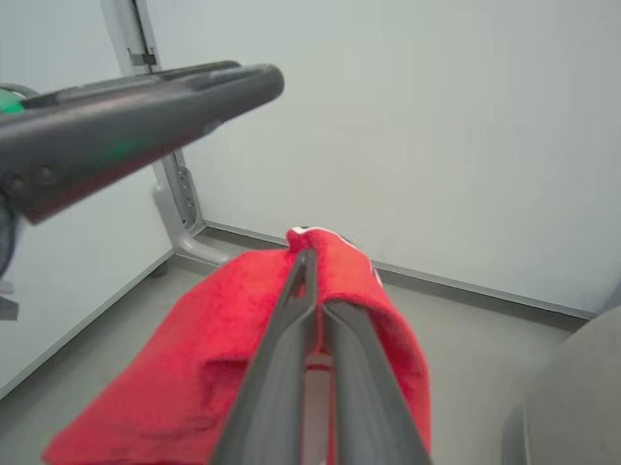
depth of the surface at (x=346, y=132) (cm): 59.0
the surface at (x=590, y=222) distance from viewpoint (cm): 51.6
depth to the surface at (x=158, y=17) (cm): 59.9
